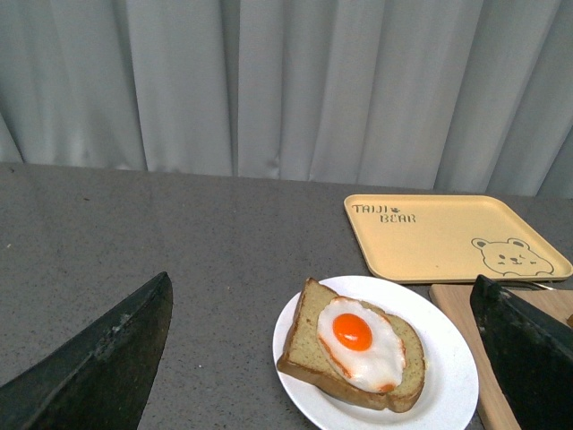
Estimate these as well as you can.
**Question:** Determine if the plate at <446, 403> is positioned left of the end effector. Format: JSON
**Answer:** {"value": false}

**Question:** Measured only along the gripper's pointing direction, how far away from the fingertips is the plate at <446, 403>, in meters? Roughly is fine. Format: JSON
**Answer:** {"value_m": 0.12}

